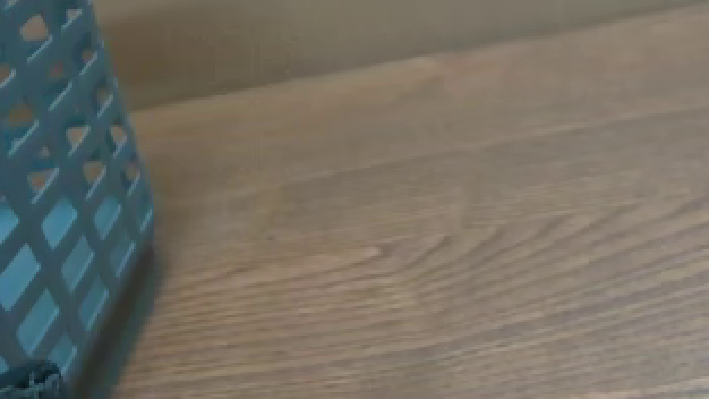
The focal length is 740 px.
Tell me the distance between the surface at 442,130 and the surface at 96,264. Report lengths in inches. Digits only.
10
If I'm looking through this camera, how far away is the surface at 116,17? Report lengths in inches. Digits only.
26
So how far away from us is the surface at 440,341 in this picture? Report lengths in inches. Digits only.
14
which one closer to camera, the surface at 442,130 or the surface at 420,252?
surface at 420,252
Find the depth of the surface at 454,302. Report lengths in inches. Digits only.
14
